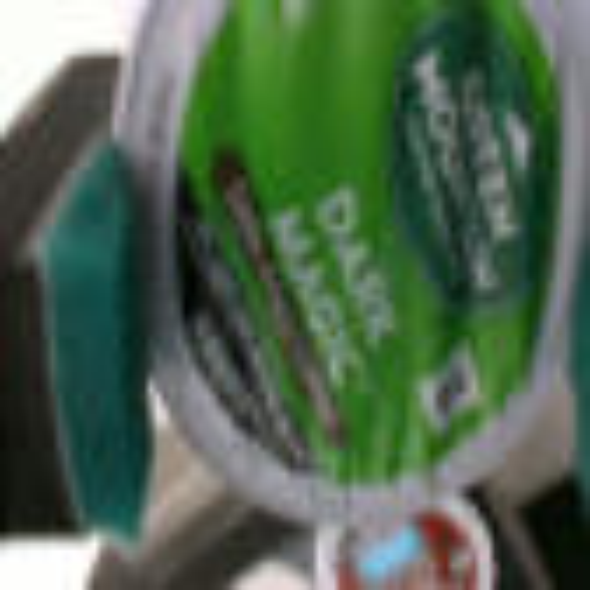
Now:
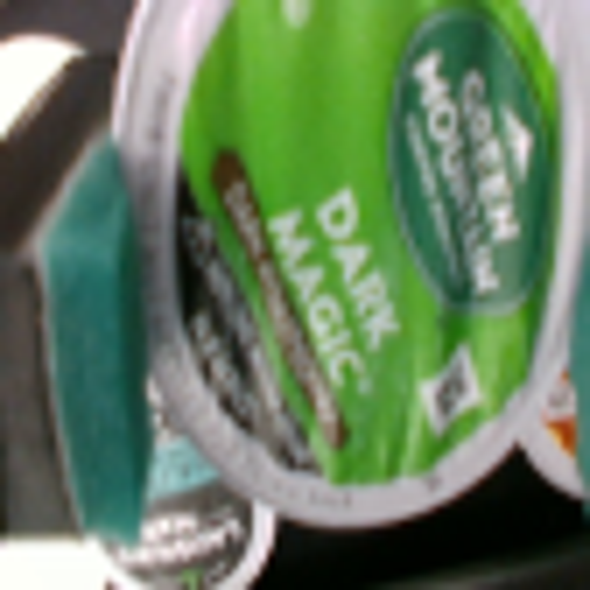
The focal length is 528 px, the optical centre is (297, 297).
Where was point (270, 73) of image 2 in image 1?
moved
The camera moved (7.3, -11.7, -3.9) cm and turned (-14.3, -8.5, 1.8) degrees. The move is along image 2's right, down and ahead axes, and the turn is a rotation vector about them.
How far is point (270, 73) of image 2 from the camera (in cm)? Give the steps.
Match in image 1: it moved, so can't triangulate
Depth by eye: about 8.6 cm
